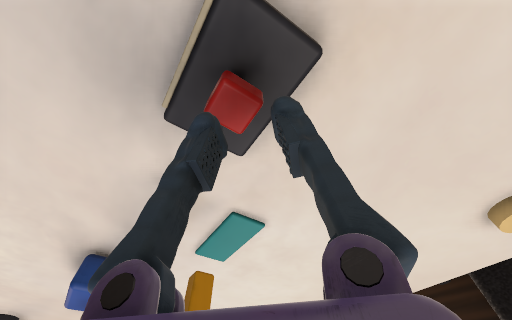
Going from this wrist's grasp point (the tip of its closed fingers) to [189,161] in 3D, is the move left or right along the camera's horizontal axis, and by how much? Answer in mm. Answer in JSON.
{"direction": "left", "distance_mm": 26}

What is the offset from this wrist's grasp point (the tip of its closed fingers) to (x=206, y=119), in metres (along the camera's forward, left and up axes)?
(-0.013, 0.022, 0.002)

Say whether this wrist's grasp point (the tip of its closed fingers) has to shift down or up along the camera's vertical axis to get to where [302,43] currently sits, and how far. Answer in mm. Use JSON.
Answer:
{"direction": "up", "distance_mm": 68}

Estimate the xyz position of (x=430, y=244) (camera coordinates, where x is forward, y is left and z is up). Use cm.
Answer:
(40.0, -31.1, -15.1)

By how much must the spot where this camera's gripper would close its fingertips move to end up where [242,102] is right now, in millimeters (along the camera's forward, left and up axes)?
(27, 5, 22)

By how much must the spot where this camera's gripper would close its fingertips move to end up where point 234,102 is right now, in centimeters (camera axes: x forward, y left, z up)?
(2.7, 1.1, 2.2)

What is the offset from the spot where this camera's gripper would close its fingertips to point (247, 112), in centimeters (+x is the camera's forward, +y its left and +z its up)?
(3.2, 0.2, 1.5)

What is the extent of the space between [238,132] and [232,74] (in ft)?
0.141

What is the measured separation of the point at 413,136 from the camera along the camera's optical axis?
0.820ft

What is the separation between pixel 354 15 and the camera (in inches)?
6.91

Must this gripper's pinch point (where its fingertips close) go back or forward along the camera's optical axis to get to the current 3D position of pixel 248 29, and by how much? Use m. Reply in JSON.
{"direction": "forward", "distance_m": 0.029}

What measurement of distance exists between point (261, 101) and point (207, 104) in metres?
0.040

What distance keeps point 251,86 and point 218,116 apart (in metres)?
0.033

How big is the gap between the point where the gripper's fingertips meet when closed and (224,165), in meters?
0.147

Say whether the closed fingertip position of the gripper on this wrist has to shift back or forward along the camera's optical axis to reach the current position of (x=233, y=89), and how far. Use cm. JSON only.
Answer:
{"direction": "forward", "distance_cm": 2.1}

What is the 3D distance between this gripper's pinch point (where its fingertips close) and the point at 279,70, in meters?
0.076

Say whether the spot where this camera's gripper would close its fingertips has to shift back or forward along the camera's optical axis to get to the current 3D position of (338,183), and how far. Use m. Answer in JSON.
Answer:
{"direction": "back", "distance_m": 0.058}

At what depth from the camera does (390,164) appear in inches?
10.88

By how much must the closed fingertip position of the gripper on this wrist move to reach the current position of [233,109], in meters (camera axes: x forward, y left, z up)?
(0.030, 0.012, 0.017)

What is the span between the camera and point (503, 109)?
22.9 centimetres
